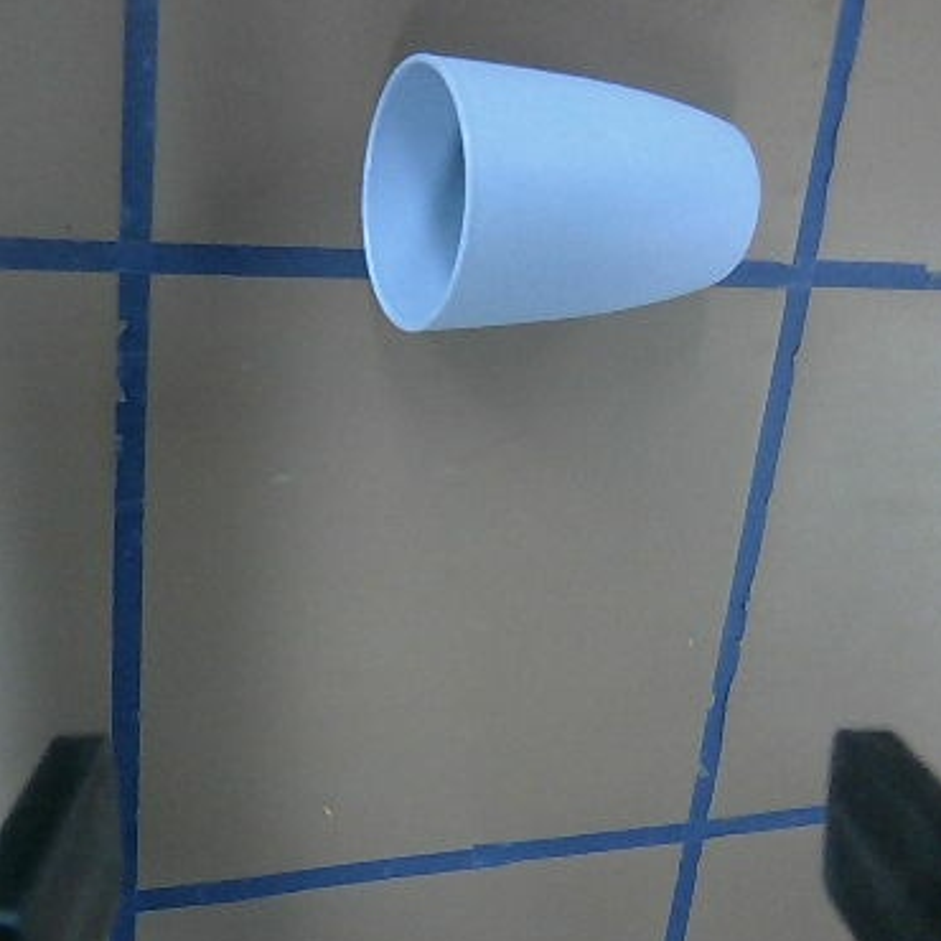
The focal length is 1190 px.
### sideways + vertical offset from gripper axis to the cup
2.4 centimetres to the right, then 7.6 centimetres up.

### So how far away from us is the cup in this picture?
Approximately 32.3 centimetres.

